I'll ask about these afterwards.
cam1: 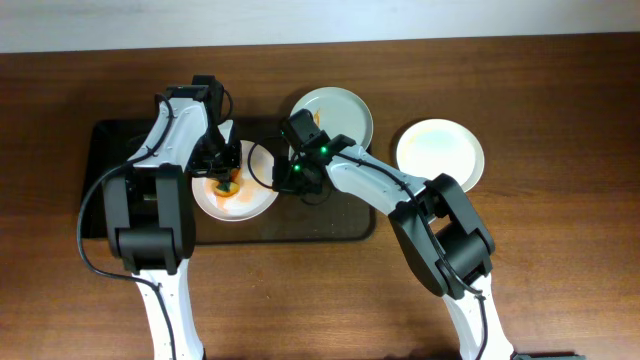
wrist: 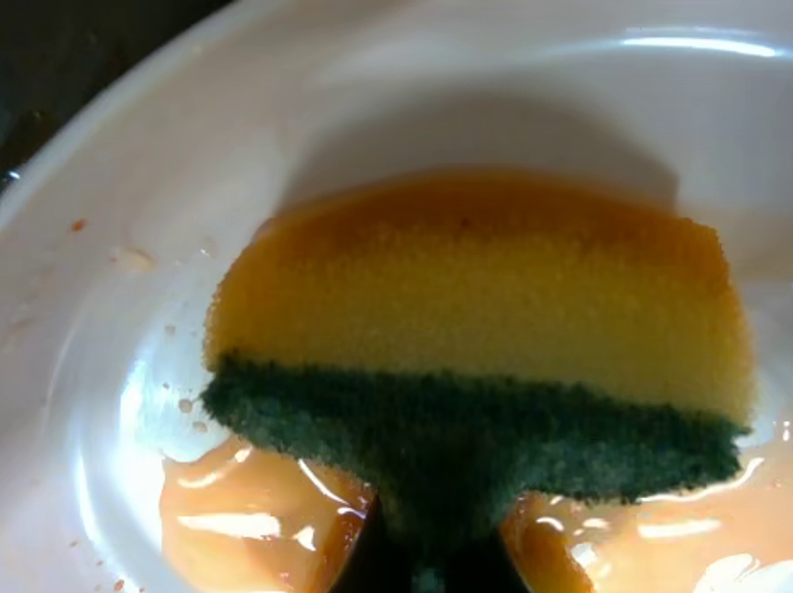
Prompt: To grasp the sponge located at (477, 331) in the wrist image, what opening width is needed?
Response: approx. 1.8 in

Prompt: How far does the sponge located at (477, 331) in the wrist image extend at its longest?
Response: approx. 3.0 in

